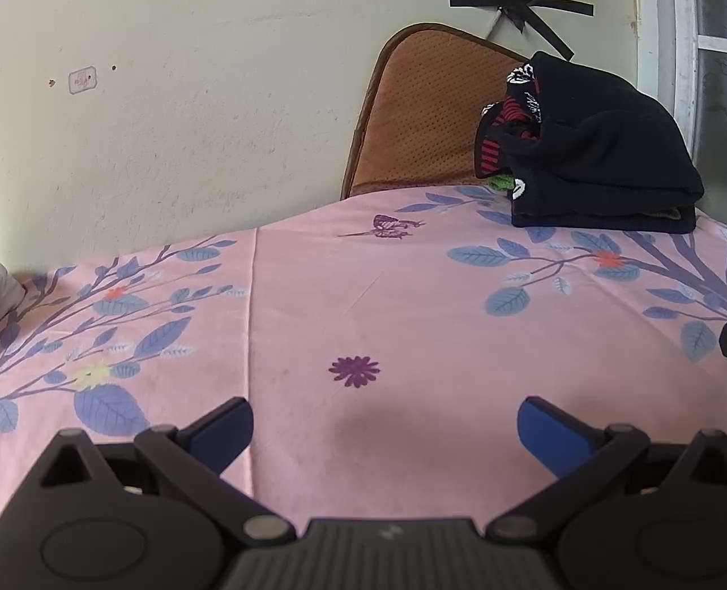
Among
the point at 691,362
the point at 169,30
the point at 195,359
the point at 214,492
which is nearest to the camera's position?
the point at 214,492

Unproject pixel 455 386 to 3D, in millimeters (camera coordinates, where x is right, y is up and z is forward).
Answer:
(45, -45, 202)

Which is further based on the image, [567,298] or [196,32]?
[196,32]

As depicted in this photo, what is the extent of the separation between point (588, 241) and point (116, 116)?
47.7 cm

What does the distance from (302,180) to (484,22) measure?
0.969ft

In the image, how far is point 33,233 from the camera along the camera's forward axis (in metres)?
0.38

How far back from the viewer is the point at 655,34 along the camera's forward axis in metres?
0.43

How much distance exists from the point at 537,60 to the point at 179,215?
42.2cm

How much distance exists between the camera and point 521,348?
22.1 centimetres

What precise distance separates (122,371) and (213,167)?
26.5cm

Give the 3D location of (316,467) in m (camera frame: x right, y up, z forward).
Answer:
(-0.020, -0.072, 0.165)

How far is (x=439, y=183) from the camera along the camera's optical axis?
1.595ft

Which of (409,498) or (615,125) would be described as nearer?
(409,498)

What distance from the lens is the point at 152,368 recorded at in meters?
0.24

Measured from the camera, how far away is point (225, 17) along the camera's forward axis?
35.2cm

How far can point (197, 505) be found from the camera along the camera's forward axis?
65 mm

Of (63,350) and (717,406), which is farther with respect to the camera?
(63,350)

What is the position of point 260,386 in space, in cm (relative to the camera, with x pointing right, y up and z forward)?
(-5.5, -4.8, 21.7)

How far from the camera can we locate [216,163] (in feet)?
1.39

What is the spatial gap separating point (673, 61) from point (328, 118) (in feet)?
1.79

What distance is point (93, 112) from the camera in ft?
1.16

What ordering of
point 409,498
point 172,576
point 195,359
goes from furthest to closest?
point 195,359 → point 409,498 → point 172,576

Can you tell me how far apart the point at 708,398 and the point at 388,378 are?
6.84 inches
